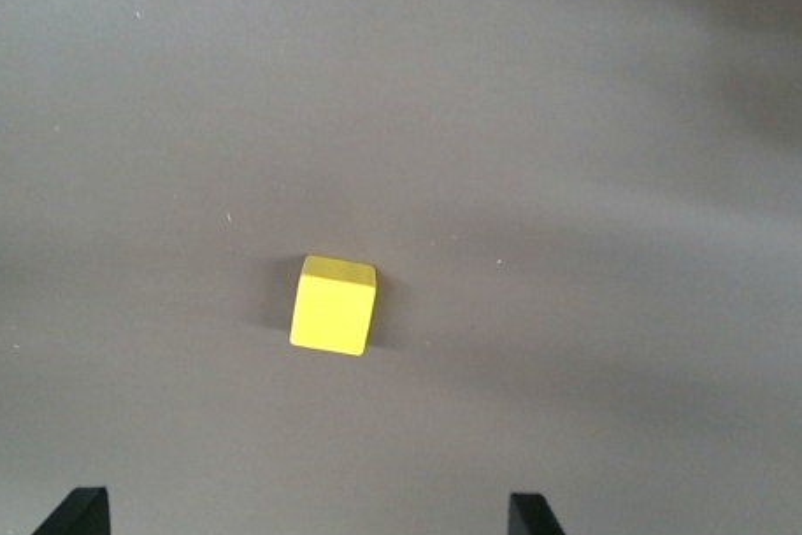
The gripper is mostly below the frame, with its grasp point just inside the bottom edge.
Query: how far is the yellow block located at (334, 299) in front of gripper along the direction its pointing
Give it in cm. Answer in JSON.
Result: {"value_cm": 27.9}
